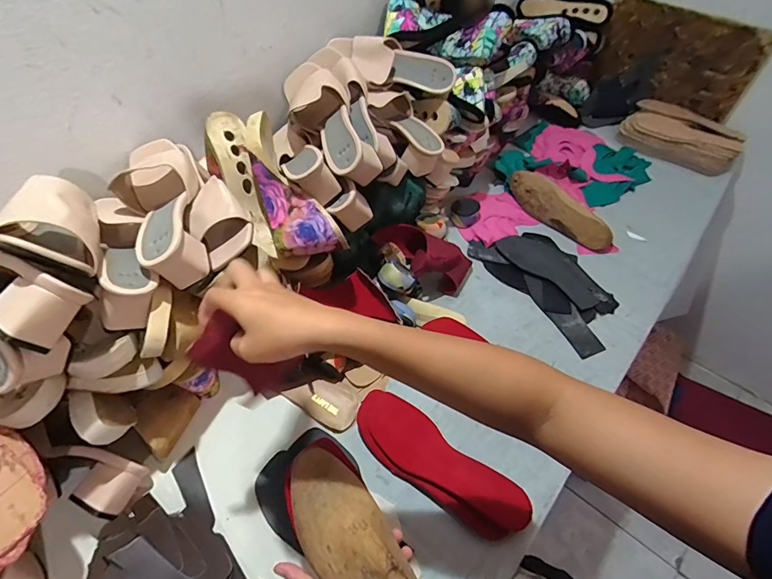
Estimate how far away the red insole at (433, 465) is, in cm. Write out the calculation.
Edges: (360, 405), (523, 530)
Actual span ≈ 27.4 cm
Span in the image = √((523 − 360)² + (530 − 405)²) = 205 px
Focal length ≈ 430 px
Depth = focal length × actual span ÷ span in the image = 430 × 27.4 ÷ 205 = 57.5 cm
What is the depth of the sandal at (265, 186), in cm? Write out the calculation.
Edges: (216, 112), (310, 256)
Actual span ≈ 24.9 cm
Span in the image = √((310 − 216)² + (256 − 112)²) = 172 px
Depth = focal length × actual span ÷ span in the image = 430 × 24.9 ÷ 172 = 62.2 cm
